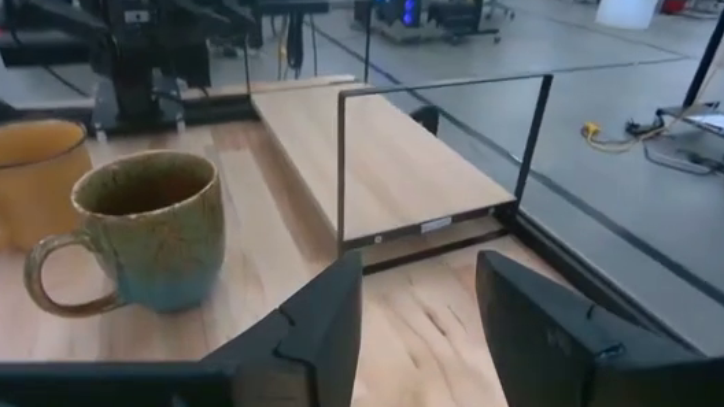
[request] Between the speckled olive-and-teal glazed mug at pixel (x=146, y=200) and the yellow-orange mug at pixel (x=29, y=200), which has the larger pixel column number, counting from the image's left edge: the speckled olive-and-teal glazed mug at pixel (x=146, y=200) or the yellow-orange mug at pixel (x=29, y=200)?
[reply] The speckled olive-and-teal glazed mug.
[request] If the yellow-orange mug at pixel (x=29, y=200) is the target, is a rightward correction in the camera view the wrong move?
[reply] Yes.
